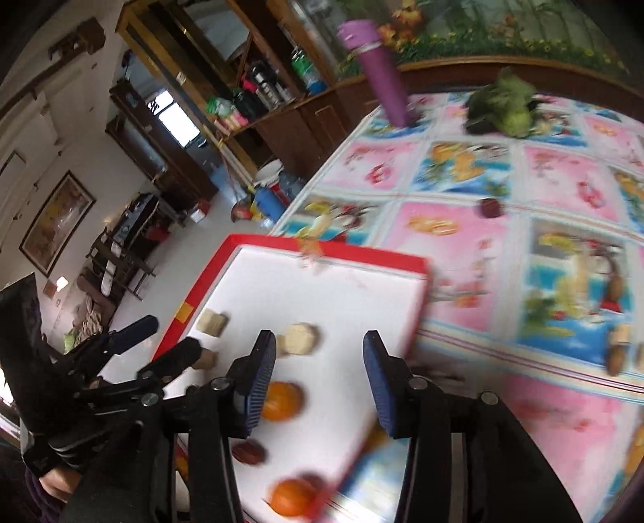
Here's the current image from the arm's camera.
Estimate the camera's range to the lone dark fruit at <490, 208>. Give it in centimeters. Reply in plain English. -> Relative to the camera, the lone dark fruit at <490, 208> sits at a depth of 18.4cm.
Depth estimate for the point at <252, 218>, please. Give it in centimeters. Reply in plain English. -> The z-distance from the camera to the point at <252, 218> is 212.8cm.
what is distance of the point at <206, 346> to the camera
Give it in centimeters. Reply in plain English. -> The point at <206, 346> lies at roughly 25.7cm from the camera.
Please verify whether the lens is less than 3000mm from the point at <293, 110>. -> Yes
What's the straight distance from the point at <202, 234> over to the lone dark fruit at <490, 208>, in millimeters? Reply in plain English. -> The lone dark fruit at <490, 208> lies at a distance from the point at <202, 234> of about 2866mm.
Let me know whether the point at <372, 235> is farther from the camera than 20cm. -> Yes
